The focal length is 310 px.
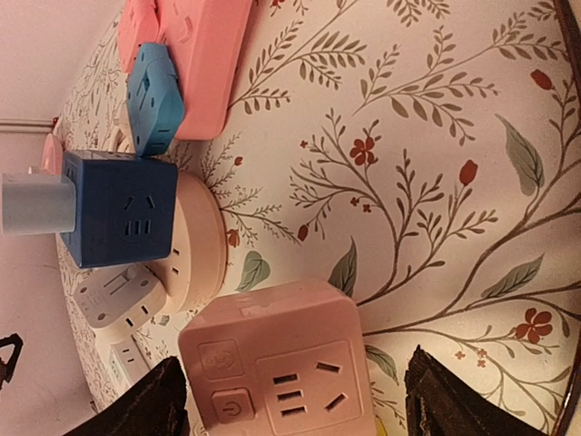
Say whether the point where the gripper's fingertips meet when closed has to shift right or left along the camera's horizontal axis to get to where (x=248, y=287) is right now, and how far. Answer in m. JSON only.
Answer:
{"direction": "left", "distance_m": 0.028}

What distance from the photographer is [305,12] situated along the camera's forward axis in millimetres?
147

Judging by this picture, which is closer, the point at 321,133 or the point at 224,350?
the point at 224,350

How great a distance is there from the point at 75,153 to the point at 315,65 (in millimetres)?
139

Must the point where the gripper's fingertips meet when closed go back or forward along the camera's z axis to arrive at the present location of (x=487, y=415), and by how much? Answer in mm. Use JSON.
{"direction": "back", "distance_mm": 41}

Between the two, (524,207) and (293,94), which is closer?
(524,207)

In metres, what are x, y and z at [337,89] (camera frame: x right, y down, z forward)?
(0.022, -0.061, 0.140)

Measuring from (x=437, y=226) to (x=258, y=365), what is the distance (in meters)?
0.09

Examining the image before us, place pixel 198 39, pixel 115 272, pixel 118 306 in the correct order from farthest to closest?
pixel 115 272 → pixel 118 306 → pixel 198 39

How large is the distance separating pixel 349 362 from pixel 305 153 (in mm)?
102

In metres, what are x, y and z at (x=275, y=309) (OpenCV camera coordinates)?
(-0.005, 0.029, 0.094)

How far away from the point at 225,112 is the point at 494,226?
156mm

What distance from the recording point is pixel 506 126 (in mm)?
96

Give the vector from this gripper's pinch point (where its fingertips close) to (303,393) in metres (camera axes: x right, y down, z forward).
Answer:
(0.002, 0.003, -0.007)

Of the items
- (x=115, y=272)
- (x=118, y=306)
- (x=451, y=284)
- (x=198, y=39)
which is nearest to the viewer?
(x=451, y=284)

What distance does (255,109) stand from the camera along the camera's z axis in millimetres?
172

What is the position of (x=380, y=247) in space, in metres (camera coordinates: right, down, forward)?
(0.039, 0.014, 0.132)

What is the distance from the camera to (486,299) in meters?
0.10

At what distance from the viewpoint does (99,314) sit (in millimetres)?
159

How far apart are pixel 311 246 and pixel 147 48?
0.15 meters

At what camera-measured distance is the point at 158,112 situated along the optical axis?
0.15 metres

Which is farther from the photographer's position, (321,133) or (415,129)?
(321,133)

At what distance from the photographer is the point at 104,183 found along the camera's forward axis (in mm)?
137

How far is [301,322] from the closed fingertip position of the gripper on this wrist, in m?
0.02

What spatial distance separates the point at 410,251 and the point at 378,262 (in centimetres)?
1.6

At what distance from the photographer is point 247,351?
87 mm

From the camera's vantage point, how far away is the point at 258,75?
169 mm
